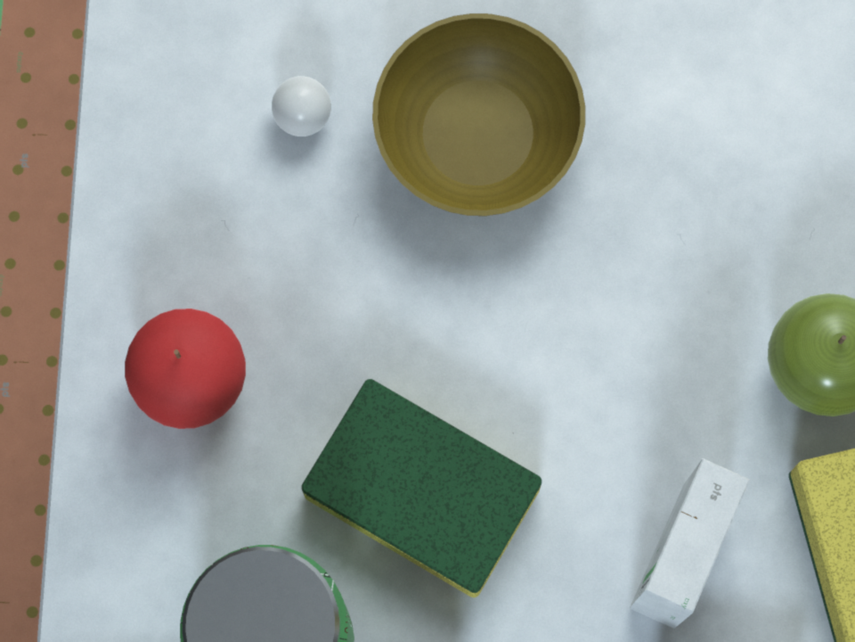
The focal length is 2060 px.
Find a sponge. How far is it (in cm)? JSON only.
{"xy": [421, 488], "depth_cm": 109.7}
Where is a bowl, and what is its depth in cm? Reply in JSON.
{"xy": [478, 114], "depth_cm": 117.3}
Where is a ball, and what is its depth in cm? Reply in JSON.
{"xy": [301, 106], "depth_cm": 114.5}
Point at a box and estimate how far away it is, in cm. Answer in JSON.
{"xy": [689, 544], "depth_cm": 103.2}
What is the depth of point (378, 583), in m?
1.114
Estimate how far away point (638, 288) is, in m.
1.153
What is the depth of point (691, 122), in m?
1.176
